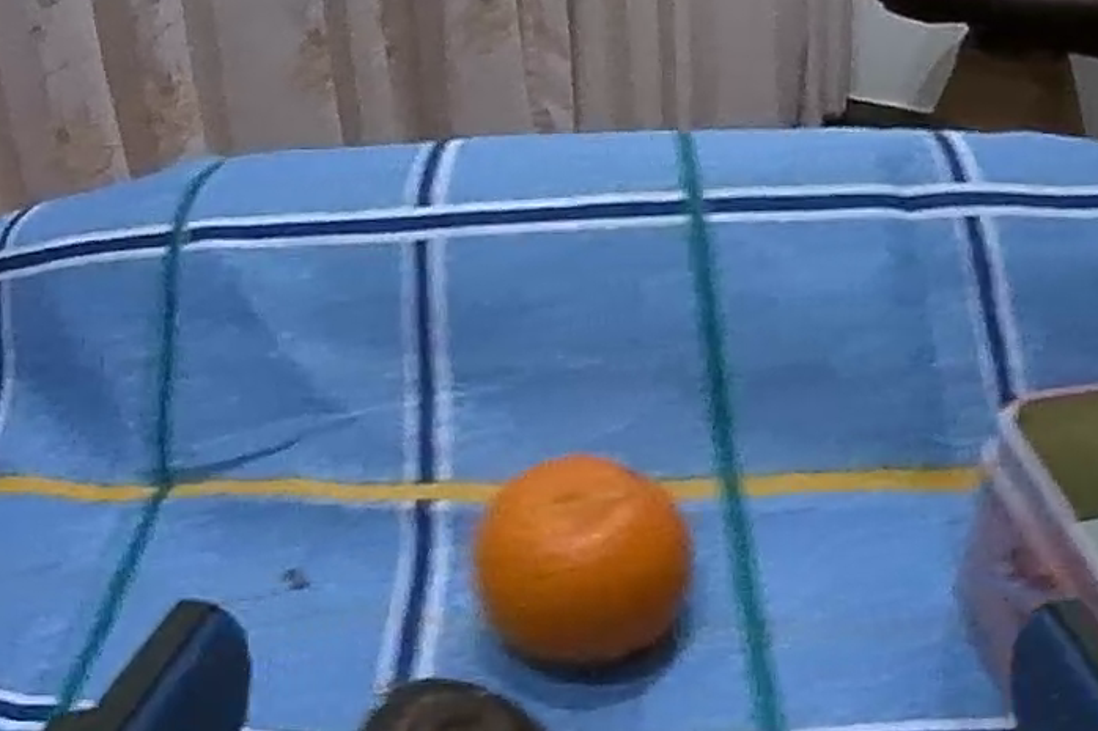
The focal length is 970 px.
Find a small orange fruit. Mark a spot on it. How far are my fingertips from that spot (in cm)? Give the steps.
Where the fingertips would meet: at (622, 592), depth ≈ 13.1 cm
Small orange fruit: at (578, 560), depth ≈ 18.9 cm
Forward = object depth − fingertip depth = 18.9 − 13.1 = 5.8 cm
Right of the fingertips ≈ -0.9 cm
Down from the fingertips ≈ 0.9 cm
Total distance = √(forward² + right² + down²) = √(5.8² + (-0.9)² + 0.9²) = 5.9 cm
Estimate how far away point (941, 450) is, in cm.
24.6
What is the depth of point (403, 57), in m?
1.235
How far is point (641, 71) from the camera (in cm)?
167.7
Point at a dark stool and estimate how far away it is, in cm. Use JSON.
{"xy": [1032, 14], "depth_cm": 168.9}
